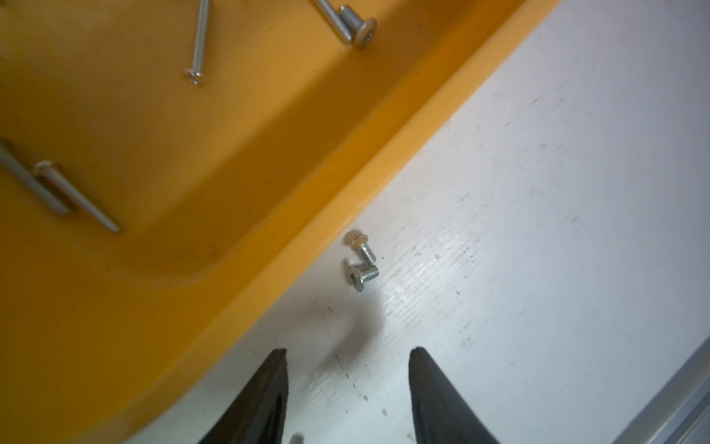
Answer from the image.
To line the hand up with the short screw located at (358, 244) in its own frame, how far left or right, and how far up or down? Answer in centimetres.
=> 0.3 cm right, then 2.8 cm up
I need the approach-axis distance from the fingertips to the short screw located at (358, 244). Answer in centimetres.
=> roughly 3.3 cm
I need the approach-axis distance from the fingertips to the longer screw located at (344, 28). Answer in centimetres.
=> roughly 6.8 cm
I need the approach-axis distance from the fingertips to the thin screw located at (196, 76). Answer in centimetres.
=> roughly 5.0 cm
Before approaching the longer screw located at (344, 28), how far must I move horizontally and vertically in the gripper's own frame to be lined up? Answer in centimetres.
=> 0.3 cm left, then 10.8 cm up
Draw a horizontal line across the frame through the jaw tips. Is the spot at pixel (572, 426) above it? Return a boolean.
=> false
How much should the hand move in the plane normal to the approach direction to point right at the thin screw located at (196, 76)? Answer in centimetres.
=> 6.2 cm left, then 9.1 cm up
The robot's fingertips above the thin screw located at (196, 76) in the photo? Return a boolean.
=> false
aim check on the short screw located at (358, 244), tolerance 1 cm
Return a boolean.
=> false
